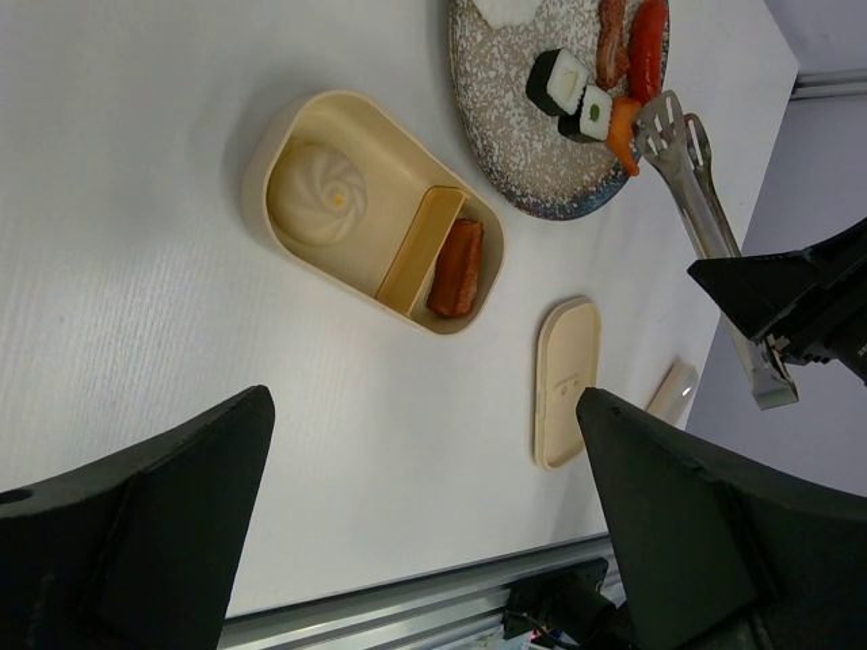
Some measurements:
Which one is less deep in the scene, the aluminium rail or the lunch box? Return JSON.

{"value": "lunch box"}

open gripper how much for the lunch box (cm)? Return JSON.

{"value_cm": 10.2}

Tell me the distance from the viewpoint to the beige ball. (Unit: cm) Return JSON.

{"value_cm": 29.6}

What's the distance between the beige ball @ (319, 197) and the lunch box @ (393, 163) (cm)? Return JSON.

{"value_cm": 8.4}

